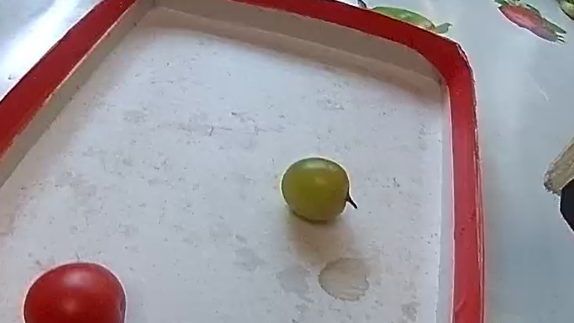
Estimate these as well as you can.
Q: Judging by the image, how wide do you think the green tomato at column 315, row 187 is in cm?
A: 3
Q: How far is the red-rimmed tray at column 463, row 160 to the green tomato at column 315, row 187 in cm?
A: 8
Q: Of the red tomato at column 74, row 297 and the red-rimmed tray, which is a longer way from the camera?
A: red-rimmed tray
